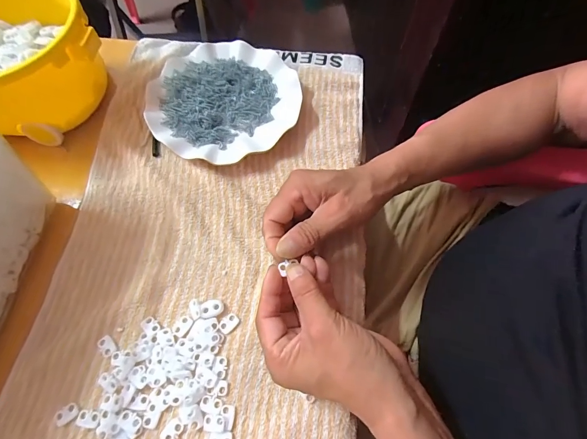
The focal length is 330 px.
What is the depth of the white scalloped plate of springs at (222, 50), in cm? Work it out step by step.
Endpoints: (145, 100), (302, 100)
True span ≈ 19.1 cm
Apparent span = 302 - 145 = 157 px
Depth = focal length * true span / apparent span = 330 * 19.1 / 157 = 40.1 cm
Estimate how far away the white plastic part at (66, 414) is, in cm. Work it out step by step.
Endpoints: (55, 422), (78, 406)
True span ≈ 2.3 cm
Apparent span = sqrt((78 - 55)^2 + (422 - 406)^2) = 28 px
Depth = focal length * true span / apparent span = 330 * 2.3 / 28 = 27.1 cm
